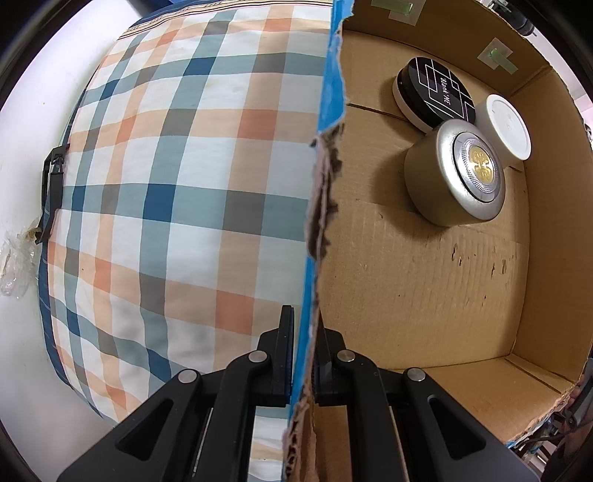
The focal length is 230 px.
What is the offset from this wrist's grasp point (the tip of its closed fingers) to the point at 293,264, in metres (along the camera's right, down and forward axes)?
(-0.003, -0.025, 0.032)

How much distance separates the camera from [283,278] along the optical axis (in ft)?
0.535

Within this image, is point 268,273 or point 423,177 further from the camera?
point 268,273

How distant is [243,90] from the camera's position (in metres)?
0.162

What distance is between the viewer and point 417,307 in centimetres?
15.4

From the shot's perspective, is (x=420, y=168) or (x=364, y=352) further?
(x=364, y=352)

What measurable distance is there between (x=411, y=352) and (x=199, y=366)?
177 mm

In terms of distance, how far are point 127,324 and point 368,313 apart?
21.8 cm

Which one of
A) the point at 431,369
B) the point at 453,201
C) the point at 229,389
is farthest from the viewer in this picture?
the point at 431,369

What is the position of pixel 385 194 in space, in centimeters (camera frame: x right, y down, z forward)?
(6.4, -4.2, 15.5)

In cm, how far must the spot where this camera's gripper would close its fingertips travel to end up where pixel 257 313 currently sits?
4.6

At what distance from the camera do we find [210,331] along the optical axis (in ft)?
0.538

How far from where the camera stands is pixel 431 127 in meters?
0.139

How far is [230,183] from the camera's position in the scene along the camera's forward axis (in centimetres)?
16.3

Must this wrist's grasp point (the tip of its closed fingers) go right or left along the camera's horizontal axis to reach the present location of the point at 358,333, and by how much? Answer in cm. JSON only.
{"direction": "right", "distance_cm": 4.4}

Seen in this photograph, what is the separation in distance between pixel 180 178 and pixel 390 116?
0.605 feet

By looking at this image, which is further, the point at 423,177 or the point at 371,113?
the point at 371,113

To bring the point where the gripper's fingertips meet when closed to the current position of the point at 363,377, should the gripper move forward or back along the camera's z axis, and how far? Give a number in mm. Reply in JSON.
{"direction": "back", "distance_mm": 66}

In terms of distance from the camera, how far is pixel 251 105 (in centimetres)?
16.2

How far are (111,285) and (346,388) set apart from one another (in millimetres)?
224

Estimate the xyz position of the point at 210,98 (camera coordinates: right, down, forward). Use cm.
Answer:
(-8.0, -14.0, 16.3)

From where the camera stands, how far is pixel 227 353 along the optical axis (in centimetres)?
16.3

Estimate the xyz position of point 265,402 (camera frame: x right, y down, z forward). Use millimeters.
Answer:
(-11, 51, 64)

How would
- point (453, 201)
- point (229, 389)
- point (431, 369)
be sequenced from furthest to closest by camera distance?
point (431, 369) → point (453, 201) → point (229, 389)

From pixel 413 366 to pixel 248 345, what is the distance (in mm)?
136

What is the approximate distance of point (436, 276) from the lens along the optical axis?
0.153 m

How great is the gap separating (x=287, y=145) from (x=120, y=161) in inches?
6.77
